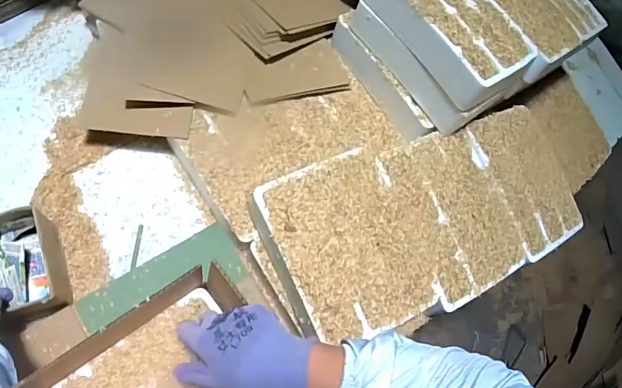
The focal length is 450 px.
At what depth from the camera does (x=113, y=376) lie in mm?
463

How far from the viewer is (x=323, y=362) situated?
1.175 feet

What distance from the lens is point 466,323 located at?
167.3 centimetres

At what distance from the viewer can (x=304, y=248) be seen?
1.862ft

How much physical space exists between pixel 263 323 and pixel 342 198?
264 mm

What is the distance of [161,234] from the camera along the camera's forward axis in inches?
26.67

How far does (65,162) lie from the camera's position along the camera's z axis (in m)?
0.678

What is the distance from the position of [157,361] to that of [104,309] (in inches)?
5.56

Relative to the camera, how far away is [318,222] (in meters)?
0.589

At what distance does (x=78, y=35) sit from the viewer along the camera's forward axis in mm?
786

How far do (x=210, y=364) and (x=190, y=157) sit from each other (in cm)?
35.9

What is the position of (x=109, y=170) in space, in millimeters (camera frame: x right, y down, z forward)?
(-334, -45, 697)

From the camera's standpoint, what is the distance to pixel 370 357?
36.0 centimetres

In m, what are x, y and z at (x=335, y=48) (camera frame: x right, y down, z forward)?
(0.057, -0.261, 0.788)

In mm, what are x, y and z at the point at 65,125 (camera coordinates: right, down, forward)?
(-426, -134, 705)
